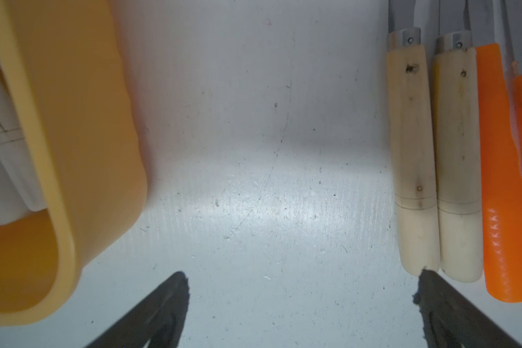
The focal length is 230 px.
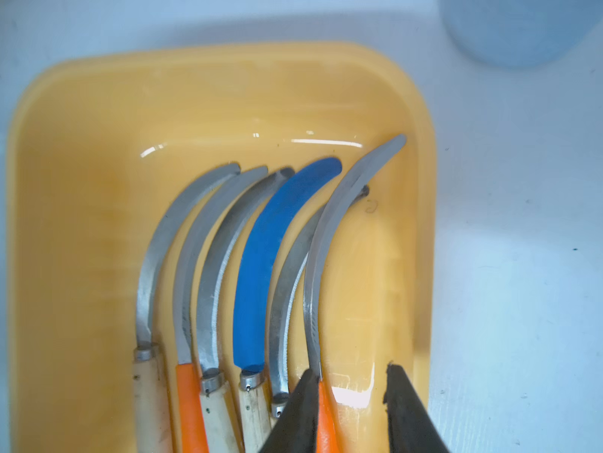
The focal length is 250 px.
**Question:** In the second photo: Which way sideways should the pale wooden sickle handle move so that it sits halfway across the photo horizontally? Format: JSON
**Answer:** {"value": "right"}

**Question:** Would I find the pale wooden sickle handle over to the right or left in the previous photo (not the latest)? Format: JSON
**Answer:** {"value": "right"}

